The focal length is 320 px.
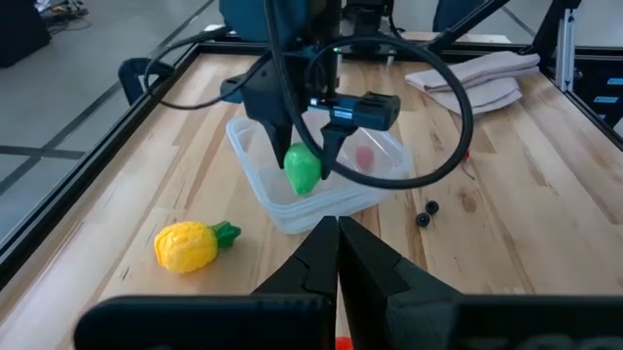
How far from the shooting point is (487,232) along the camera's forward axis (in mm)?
346

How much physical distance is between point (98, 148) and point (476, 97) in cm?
58.8

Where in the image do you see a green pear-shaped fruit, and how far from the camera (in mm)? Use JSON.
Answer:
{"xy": [303, 168], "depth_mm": 319}

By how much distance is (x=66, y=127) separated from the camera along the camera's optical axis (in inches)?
84.03

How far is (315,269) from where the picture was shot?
0.220ft

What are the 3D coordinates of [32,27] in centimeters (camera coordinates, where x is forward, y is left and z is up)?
(312.5, 281.0, 150.6)

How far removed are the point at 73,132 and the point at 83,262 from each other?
2.273 meters

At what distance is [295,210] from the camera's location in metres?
0.300

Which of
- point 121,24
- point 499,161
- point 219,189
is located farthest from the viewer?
point 121,24

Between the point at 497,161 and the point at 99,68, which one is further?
the point at 99,68

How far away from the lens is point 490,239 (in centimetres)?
33.9

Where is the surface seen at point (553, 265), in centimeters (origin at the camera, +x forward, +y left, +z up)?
(31.6, -24.3, -8.9)

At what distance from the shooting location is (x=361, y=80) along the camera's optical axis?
607 mm

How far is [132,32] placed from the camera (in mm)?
3481

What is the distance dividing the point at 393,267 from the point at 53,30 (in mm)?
4770

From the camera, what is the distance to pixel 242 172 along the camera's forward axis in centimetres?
41.5

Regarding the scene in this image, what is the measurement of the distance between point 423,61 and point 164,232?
61.0cm

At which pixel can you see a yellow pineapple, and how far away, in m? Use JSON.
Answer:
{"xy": [190, 246], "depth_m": 0.290}

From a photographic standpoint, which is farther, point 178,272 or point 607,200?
point 607,200
